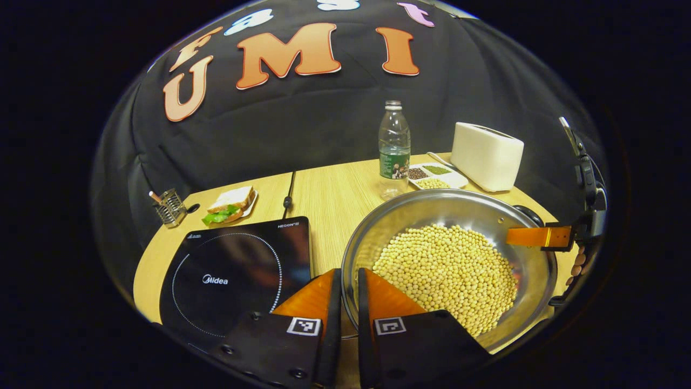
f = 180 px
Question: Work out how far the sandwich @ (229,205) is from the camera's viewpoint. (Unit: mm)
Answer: 346mm

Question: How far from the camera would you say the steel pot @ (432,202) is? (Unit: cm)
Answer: 24.2cm

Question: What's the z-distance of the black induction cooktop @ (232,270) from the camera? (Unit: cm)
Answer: 17.6cm

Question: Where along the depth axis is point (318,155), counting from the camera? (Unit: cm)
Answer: 62.8cm

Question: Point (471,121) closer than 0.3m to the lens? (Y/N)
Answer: N

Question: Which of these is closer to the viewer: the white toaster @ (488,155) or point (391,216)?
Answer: Point (391,216)

